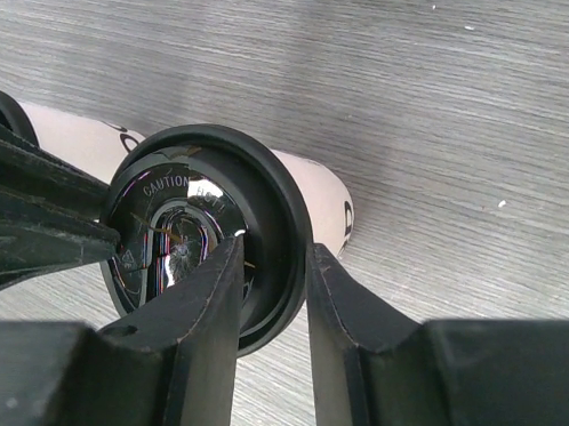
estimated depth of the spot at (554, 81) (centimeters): 21.1
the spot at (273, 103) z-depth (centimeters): 27.2
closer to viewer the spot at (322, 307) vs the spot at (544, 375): spot at (544, 375)
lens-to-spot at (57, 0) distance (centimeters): 33.7
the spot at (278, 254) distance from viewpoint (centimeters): 14.8
